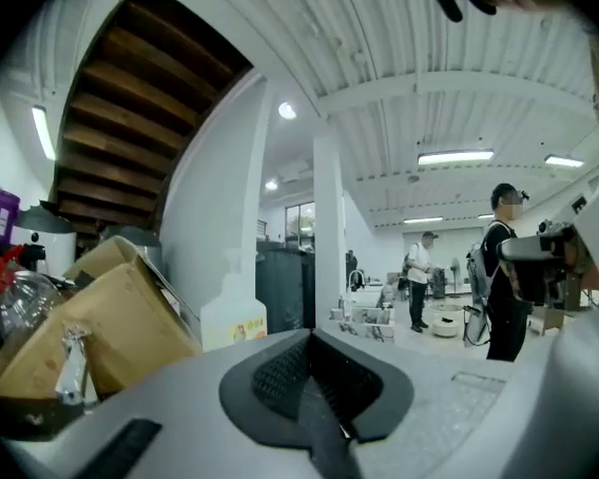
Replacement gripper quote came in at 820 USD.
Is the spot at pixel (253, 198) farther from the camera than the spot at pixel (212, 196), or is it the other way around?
the spot at pixel (212, 196)
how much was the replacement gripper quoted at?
It was quoted at 820 USD.
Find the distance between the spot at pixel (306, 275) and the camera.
around 1.65 m
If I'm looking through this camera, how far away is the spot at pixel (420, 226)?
around 4.87 m
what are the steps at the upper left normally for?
walking between floors
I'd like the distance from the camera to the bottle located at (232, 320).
around 0.21 m
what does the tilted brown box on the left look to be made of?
It looks like cardboard.
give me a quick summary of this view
A fisheye view of a white-walled workshop with a staircase overhead on the left, a cardboard box and other clutter below it, and people standing on the right.
